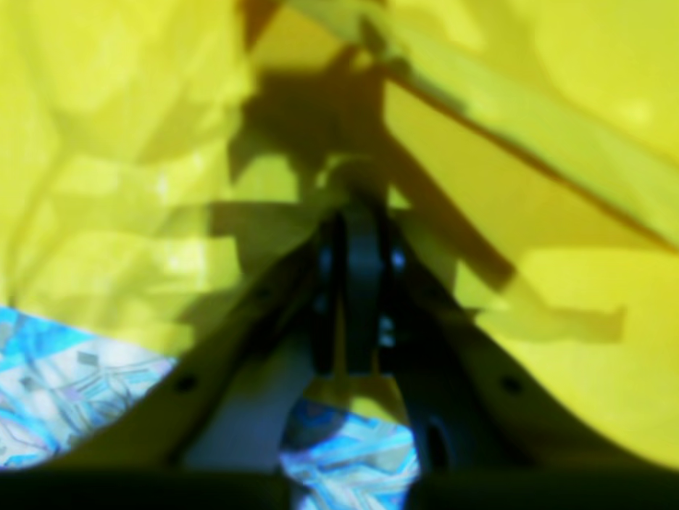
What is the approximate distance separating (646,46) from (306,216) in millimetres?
96

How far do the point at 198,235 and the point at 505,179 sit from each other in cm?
9.9

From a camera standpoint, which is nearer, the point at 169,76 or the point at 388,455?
the point at 169,76

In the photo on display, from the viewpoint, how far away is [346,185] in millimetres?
118

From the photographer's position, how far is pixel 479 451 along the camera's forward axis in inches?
2.42

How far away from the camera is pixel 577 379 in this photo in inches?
5.33

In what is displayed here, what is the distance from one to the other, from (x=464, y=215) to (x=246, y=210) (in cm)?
6.8

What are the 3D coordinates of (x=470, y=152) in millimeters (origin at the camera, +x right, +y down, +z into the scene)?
(36, -28, 106)

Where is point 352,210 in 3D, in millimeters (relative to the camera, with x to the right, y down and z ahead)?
(4, -13, 114)

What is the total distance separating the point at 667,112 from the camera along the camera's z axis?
92 mm

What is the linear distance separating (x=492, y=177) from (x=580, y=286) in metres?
0.05

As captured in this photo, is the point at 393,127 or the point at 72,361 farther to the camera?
the point at 72,361

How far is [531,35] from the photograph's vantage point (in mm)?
91

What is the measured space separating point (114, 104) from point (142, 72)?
0.01 metres

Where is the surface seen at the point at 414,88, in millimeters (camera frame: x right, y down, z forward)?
(20, -43, 101)

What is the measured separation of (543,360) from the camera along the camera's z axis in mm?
134

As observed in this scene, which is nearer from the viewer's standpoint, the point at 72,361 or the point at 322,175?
the point at 322,175

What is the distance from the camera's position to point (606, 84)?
0.303 ft

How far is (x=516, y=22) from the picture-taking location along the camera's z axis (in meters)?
0.09

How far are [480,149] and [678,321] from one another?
8.5cm

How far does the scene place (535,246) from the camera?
0.12 m
